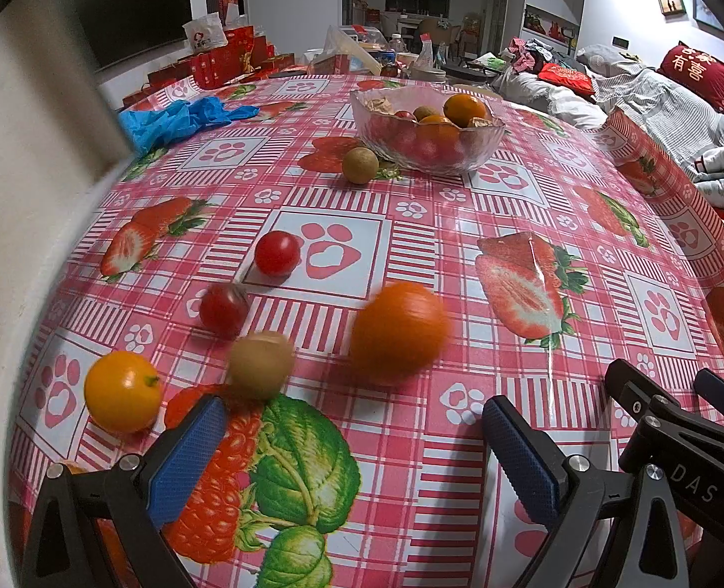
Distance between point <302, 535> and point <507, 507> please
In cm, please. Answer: around 7.5 centimetres
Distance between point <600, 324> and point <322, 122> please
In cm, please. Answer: around 30.9 centimetres
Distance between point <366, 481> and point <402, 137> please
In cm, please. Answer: around 21.1 centimetres
